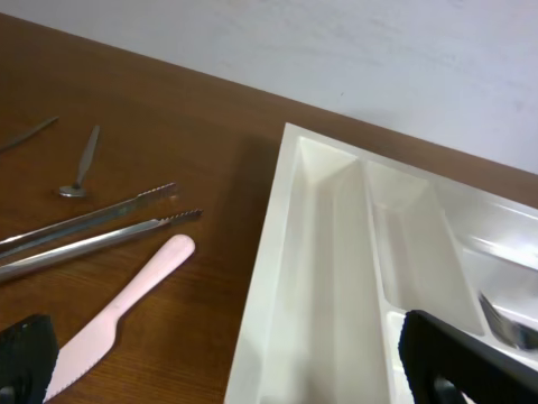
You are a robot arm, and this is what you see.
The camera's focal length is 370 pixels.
Suppose the metal fork located at (x=512, y=332) and the pink knife located at (x=84, y=351) trade spots. Would the metal fork located at (x=512, y=332) then be the one farther left in the image?
Answer:
yes
If a robot cleared objects in order of distance from the camera, farthest first, would the pink knife located at (x=84, y=351) be cleared before the metal fork located at (x=512, y=332)?
Answer:
no
For someone facing the camera, would it be right to tell them the pink knife located at (x=84, y=351) is on their right compared to the metal fork located at (x=512, y=332)?
Answer:
yes
